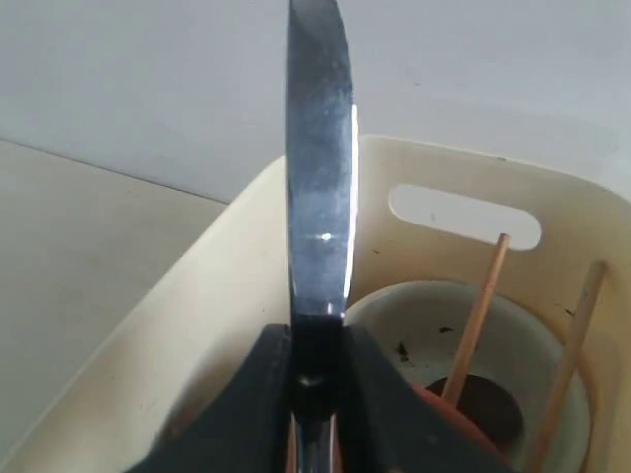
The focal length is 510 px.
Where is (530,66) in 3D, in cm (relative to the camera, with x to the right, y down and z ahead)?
(10.3, -8.2, 24.6)

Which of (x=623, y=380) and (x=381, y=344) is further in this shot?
(x=381, y=344)

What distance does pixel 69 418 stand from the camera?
0.176 m

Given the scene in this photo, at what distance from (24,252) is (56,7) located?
209mm

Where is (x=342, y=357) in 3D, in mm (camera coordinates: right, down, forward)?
(5, 25, 104)

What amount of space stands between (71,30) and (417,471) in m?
0.439

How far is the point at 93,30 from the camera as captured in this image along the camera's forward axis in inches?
15.32

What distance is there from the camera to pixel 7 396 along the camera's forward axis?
0.350m

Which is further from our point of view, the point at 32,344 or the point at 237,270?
the point at 32,344

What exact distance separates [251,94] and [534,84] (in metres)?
0.187

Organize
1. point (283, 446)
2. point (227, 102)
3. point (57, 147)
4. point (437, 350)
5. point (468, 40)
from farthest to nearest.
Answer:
1. point (57, 147)
2. point (227, 102)
3. point (437, 350)
4. point (468, 40)
5. point (283, 446)

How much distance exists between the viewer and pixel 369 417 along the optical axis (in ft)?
0.261

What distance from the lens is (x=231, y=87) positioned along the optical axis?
36.0cm

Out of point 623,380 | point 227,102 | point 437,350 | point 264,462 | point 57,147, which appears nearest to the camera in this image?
point 264,462

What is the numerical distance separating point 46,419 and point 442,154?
0.638ft

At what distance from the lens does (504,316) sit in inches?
11.04

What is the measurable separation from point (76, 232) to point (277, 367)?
0.424m

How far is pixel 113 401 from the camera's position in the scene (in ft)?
0.630

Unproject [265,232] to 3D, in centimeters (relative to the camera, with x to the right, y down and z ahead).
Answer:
(-2.5, -0.2, 25.7)

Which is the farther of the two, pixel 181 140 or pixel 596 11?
pixel 181 140

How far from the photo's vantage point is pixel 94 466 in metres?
0.189

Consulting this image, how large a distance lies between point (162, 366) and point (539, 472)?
0.575 ft

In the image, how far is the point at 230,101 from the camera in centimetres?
37.1
